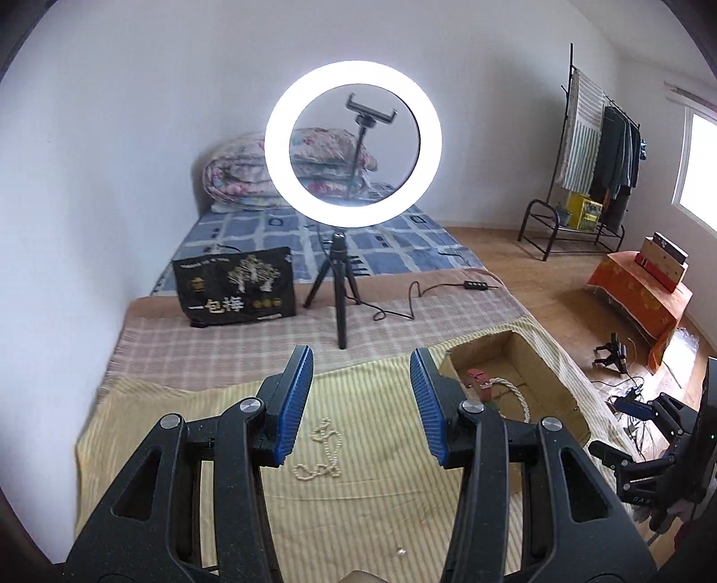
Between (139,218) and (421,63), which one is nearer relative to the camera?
(139,218)

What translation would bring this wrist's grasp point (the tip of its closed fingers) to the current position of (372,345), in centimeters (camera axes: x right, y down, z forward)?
(2.4, 7.9, 36.5)

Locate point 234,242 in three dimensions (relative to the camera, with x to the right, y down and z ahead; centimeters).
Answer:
(-41.2, -13.2, 83.9)

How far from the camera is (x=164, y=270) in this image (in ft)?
2.226

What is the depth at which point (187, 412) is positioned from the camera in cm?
32.6

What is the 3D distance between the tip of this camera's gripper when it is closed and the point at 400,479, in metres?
0.276

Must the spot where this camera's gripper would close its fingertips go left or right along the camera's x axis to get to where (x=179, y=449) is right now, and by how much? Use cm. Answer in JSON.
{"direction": "left", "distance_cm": 4.9}

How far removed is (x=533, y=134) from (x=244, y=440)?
241.2 centimetres

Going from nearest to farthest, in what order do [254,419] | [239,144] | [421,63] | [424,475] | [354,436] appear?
1. [254,419]
2. [424,475]
3. [354,436]
4. [239,144]
5. [421,63]

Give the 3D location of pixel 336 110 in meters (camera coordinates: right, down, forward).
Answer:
(-0.126, -0.953, 1.311)

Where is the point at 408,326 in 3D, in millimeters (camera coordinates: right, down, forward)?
(98, 87, 548)

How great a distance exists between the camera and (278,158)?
0.340 meters

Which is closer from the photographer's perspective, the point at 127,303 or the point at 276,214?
the point at 127,303

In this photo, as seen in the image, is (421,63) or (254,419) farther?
(421,63)

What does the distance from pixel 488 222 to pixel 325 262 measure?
1923mm

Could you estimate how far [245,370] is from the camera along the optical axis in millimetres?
419

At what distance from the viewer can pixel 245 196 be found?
40.42 inches

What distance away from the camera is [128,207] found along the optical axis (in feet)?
1.530

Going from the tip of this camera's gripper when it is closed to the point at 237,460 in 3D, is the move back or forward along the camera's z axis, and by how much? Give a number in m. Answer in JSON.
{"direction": "back", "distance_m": 0.078}

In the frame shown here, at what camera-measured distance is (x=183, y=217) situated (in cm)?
83.9

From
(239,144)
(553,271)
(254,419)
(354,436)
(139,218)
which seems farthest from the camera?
(553,271)

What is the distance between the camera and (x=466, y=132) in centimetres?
155.2

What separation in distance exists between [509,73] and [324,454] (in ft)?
7.403

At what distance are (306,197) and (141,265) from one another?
0.513 meters

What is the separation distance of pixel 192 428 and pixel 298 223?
97.6cm

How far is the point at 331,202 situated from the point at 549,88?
7.632ft

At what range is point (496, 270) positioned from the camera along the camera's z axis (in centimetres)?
146.9
